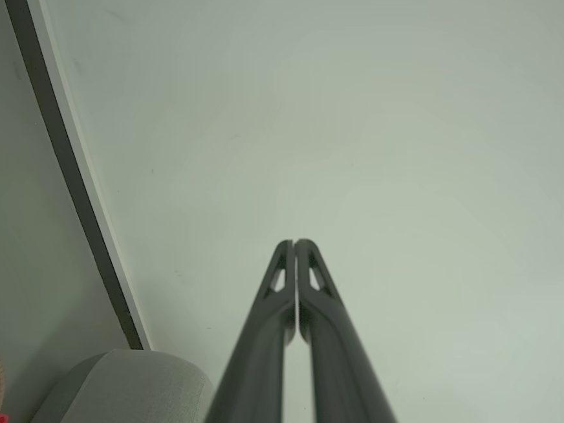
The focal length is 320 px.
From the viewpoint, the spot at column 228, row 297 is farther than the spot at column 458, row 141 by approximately 223 mm.
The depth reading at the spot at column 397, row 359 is 922 mm.
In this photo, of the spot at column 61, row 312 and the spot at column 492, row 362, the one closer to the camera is the spot at column 61, row 312.
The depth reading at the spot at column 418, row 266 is 756 mm.
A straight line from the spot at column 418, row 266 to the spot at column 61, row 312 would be 824 mm long.
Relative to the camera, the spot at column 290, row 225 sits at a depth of 719 mm.
